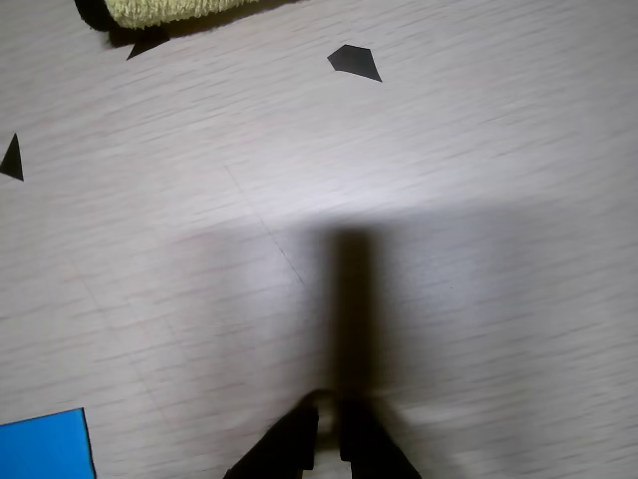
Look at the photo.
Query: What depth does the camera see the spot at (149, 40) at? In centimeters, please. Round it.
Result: 28
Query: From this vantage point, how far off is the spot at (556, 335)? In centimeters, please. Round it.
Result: 25
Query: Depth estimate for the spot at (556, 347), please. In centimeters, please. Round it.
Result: 25
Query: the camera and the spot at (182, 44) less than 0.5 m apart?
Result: yep
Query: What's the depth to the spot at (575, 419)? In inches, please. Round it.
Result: 10
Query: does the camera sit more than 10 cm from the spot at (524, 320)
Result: yep
